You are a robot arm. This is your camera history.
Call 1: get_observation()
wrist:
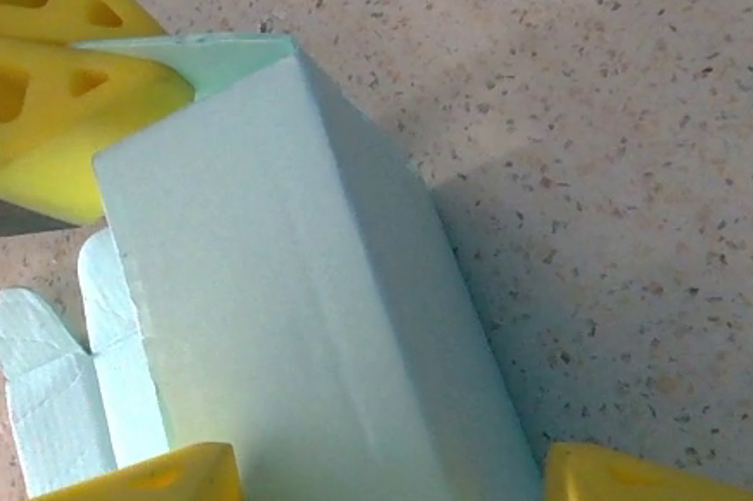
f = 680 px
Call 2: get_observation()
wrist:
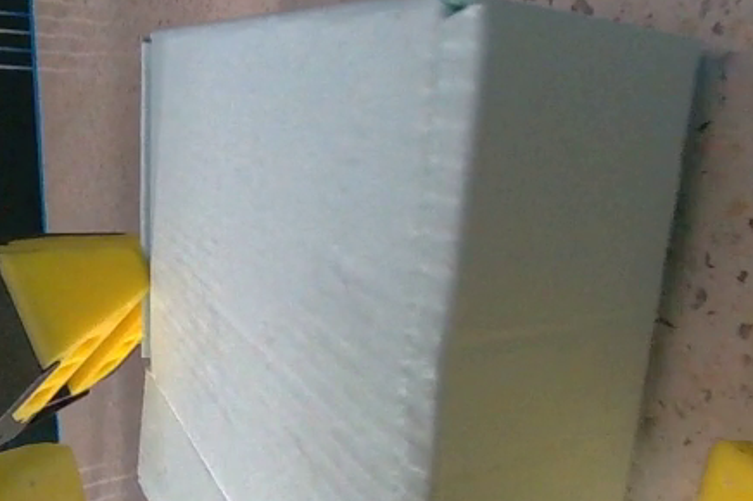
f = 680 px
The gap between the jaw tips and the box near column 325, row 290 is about 28 millimetres.
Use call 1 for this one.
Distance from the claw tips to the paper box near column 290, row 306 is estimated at 27 millimetres.
